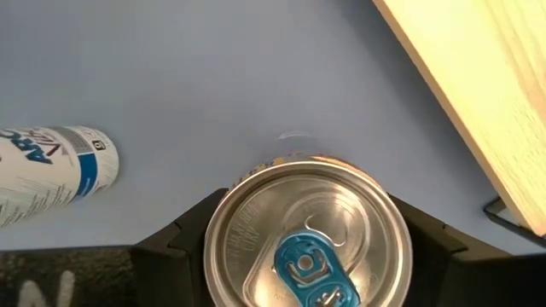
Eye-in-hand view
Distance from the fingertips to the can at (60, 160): 0.151 m.
